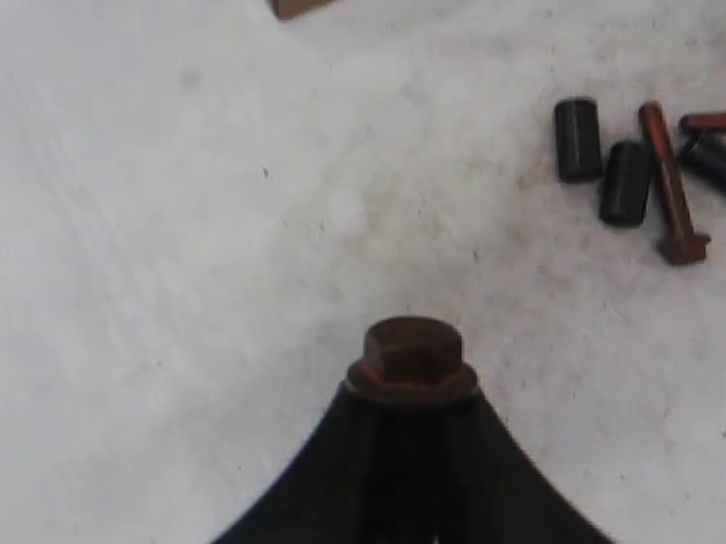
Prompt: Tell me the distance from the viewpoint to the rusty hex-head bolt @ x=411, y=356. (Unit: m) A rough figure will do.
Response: roughly 0.11 metres

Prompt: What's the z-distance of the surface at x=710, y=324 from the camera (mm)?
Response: roughly 288 millimetres

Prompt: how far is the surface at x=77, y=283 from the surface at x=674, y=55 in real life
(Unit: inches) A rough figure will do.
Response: roughly 11 inches

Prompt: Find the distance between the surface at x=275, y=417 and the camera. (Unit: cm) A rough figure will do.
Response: roughly 27 centimetres

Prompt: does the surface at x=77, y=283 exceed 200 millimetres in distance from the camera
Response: yes

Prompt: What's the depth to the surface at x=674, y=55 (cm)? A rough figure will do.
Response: roughly 32 centimetres

